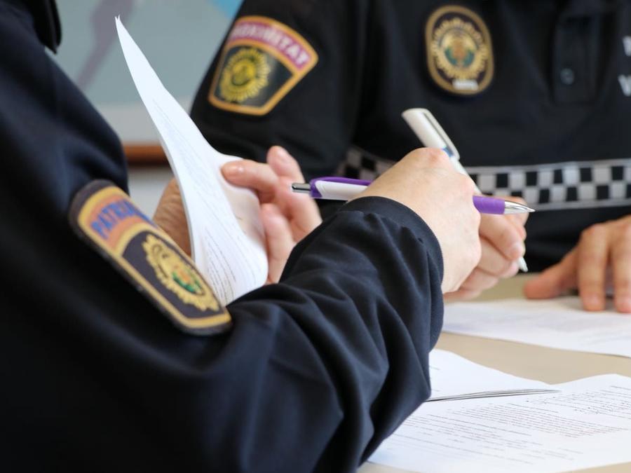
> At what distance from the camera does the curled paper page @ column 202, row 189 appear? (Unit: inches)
about 31.6 in
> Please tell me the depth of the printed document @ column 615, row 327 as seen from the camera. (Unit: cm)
about 99.6 cm
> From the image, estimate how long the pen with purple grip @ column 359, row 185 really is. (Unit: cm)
about 14.3 cm
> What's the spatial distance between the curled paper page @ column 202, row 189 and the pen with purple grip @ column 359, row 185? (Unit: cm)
about 9.6 cm
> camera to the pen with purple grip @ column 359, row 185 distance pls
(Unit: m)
about 0.846 m
